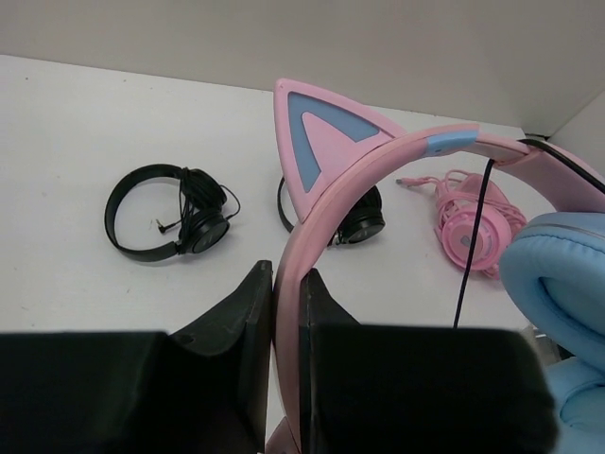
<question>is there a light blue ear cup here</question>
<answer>Yes.</answer>
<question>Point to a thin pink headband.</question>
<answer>(378, 161)</answer>
